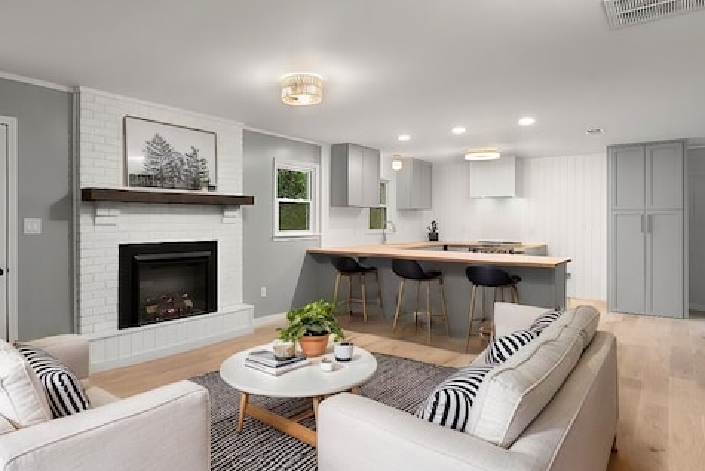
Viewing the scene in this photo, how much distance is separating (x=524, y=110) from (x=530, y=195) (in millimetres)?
3742

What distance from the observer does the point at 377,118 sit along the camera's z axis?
4.85 metres

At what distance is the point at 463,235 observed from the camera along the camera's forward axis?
8.74 metres

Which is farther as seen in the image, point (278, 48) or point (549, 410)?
point (278, 48)

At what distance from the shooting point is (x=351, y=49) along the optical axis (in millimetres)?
2865

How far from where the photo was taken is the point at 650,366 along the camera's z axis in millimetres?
4326

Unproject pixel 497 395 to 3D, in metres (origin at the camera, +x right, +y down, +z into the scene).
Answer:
(0.43, 0.48, 1.45)

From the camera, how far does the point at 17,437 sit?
1.30 metres

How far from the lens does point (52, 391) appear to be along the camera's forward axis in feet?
5.22

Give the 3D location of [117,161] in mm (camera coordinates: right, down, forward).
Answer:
(-2096, -663, 3851)

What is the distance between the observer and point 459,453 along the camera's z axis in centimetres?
134

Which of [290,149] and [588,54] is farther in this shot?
[290,149]

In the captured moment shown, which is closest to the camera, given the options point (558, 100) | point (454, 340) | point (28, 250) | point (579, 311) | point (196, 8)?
point (196, 8)

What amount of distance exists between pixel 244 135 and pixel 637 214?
206 inches

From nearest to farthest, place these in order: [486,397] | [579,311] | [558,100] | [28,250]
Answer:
[486,397]
[579,311]
[28,250]
[558,100]

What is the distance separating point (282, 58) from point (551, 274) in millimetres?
3280

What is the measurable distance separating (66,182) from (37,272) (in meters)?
0.76

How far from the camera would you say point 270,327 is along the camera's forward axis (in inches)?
213

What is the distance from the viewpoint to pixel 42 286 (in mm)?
3440

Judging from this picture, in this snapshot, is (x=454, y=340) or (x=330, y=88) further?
(x=454, y=340)

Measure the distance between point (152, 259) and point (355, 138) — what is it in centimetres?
313

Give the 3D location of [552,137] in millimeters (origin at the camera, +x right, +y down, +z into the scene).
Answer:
(2532, -1267, 6084)

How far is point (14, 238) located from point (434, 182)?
23.4ft
